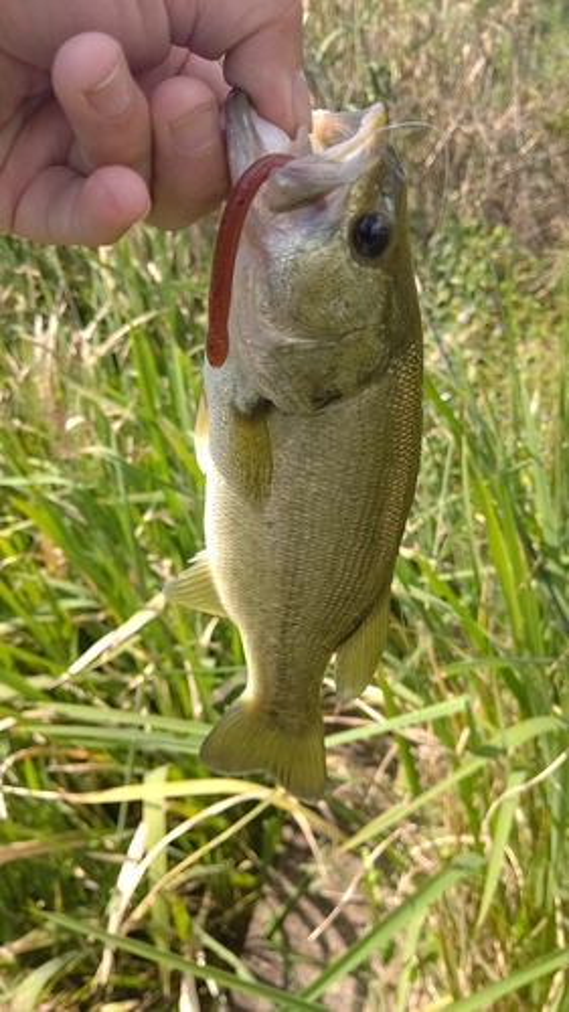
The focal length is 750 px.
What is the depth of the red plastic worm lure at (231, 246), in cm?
16.9
